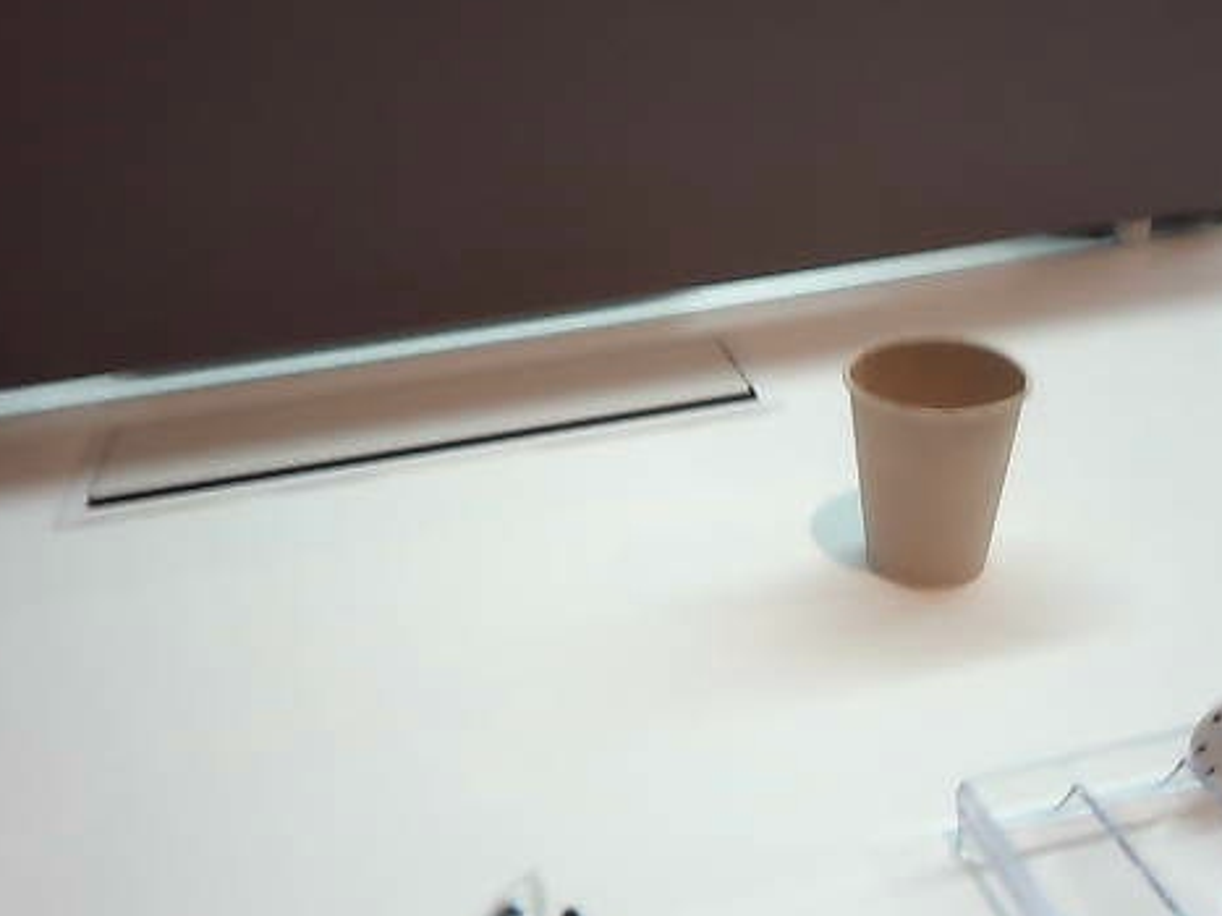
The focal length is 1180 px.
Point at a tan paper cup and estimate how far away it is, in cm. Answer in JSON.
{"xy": [956, 446], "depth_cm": 47.0}
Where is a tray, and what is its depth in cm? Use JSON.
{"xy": [1155, 885], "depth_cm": 37.7}
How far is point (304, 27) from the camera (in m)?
0.64
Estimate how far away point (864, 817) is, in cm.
41.2
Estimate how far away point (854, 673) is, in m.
0.48
